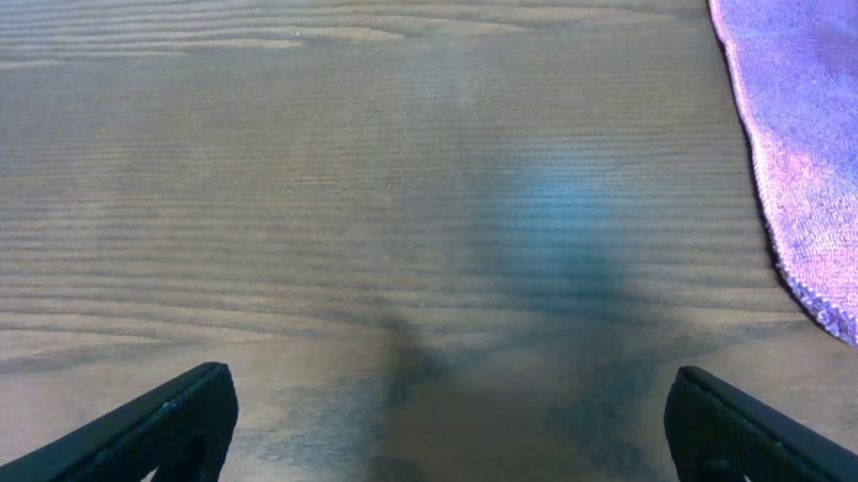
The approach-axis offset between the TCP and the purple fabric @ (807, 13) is 0.219 meters.
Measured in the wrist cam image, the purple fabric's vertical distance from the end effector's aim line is 0.062 meters up.
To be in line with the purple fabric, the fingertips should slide 0.206 meters right.
